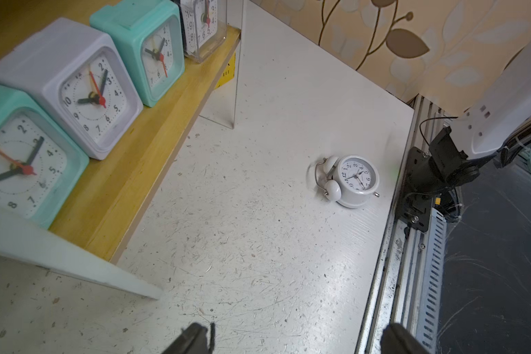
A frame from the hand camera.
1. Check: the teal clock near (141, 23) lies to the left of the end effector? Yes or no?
Yes
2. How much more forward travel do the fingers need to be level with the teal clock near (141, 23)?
Approx. 13.8 cm
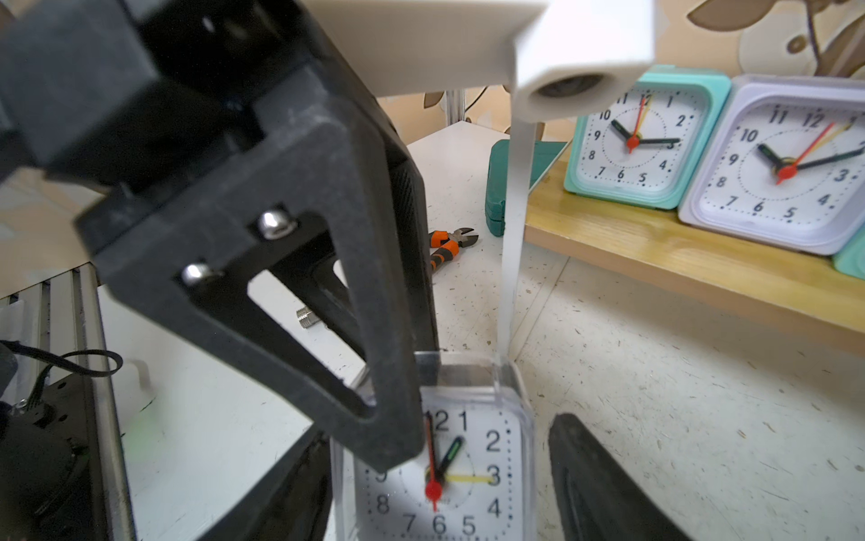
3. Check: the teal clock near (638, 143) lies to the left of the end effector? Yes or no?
No
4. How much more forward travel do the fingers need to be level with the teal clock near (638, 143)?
Approx. 10.4 cm
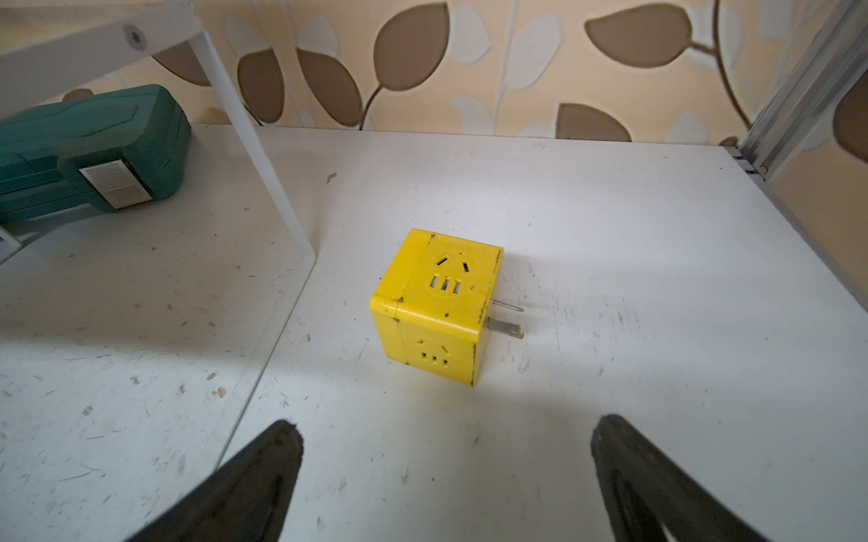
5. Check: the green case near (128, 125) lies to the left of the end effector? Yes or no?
Yes
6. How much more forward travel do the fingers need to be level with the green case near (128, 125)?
Approx. 26.9 cm
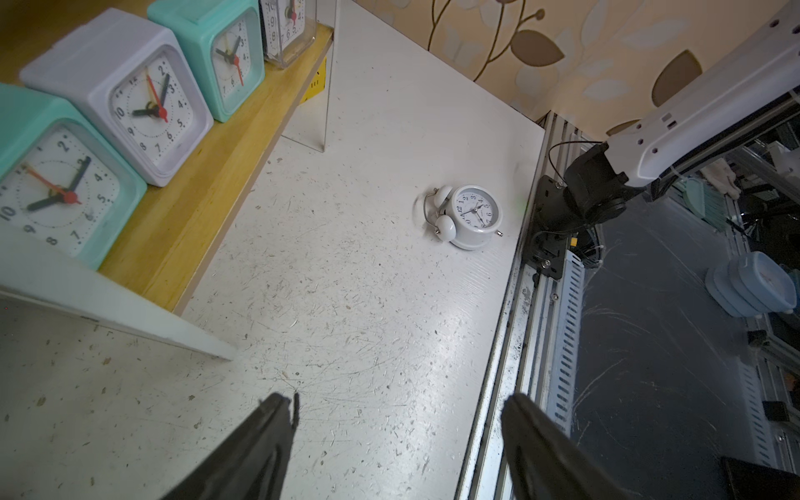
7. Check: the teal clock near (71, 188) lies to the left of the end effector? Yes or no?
Yes
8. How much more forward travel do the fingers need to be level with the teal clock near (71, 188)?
Approx. 6.7 cm
